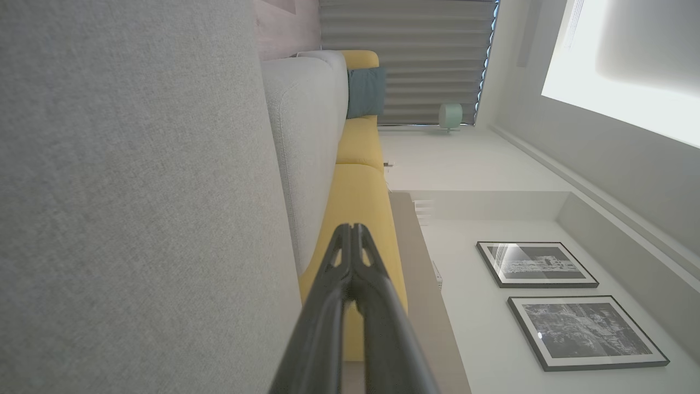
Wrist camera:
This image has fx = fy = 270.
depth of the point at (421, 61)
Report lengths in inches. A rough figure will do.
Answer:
~132 in
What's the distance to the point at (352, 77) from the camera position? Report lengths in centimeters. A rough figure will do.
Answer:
~254 cm
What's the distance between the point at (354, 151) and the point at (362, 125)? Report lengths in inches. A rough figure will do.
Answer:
~30 in
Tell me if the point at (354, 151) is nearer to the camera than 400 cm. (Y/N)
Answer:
Y
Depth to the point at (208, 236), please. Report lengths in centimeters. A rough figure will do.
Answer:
~22 cm
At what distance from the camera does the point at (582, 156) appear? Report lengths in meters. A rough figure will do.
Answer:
~2.22 m
